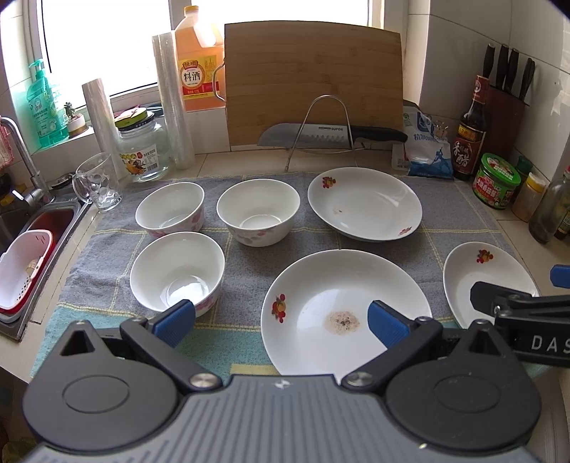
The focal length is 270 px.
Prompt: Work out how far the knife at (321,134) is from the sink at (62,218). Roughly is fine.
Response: I get 59 cm.

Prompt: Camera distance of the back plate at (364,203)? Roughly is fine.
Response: That's 42 cm.

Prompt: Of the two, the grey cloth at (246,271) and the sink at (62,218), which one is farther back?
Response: The sink.

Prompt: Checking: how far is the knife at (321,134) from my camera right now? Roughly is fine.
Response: The camera is 47 cm from the knife at (321,134).

